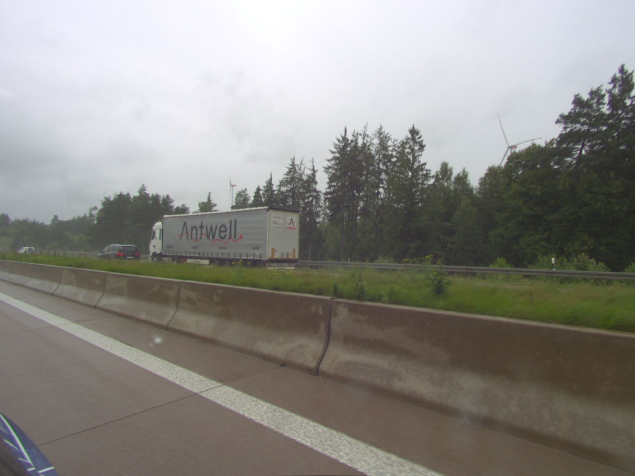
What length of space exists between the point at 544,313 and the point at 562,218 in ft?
154

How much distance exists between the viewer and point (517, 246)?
154 ft

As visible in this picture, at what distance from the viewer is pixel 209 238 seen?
2804 centimetres

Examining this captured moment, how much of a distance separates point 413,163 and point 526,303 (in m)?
54.4

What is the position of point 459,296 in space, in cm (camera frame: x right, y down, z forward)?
(145, 58, 401)

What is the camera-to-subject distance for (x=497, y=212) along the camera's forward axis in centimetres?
5962

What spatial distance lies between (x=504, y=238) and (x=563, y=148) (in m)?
12.3

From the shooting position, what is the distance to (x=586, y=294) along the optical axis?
12.2 feet

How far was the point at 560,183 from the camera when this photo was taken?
43.3 m

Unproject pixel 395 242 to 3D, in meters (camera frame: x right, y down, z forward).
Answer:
(10.69, 0.61, 53.73)

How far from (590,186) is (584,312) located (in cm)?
4683

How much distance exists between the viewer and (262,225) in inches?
946

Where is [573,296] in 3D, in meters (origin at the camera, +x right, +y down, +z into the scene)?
(2.40, 0.53, 3.65)

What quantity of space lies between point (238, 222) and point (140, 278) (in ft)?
59.7

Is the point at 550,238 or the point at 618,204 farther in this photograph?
the point at 550,238

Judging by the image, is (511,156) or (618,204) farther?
(511,156)

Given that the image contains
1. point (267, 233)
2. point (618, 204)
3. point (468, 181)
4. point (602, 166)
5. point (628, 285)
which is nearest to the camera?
point (628, 285)

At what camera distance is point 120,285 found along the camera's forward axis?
8.63m

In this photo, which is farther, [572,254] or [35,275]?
[572,254]

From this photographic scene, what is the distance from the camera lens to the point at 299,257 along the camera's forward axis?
22571mm

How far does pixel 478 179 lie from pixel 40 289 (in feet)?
213

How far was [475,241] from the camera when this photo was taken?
51566 millimetres

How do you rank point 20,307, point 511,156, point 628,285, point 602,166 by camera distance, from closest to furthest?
point 628,285 → point 20,307 → point 602,166 → point 511,156
